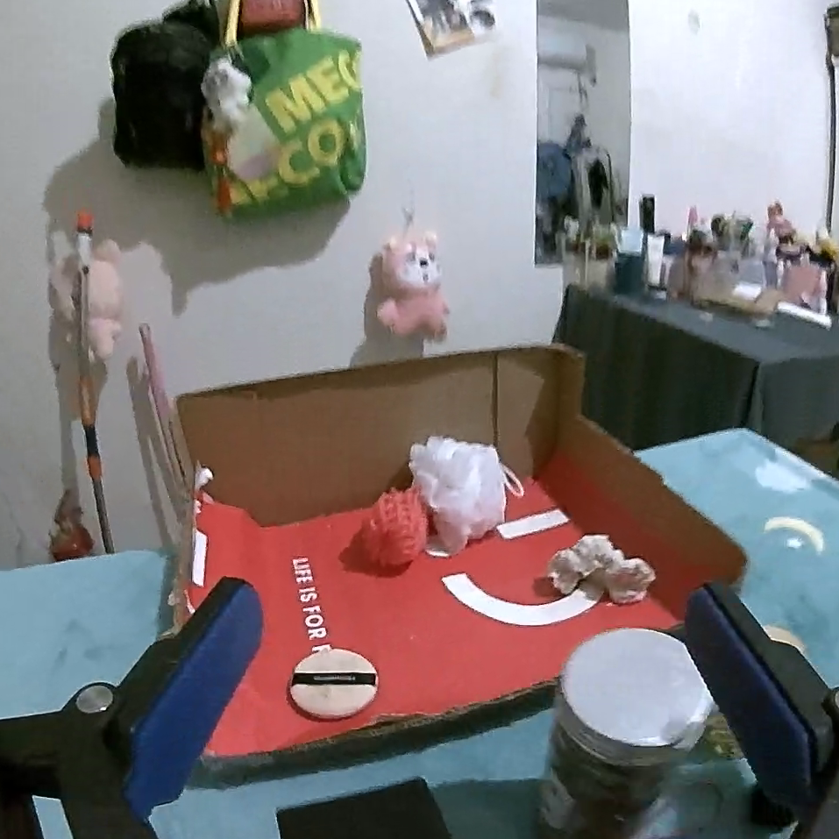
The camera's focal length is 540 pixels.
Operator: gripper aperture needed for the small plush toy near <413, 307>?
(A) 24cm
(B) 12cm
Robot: (B) 12cm
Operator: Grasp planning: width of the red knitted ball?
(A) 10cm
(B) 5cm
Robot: (B) 5cm
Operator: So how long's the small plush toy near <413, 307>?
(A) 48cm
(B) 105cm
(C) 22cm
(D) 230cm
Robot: (C) 22cm
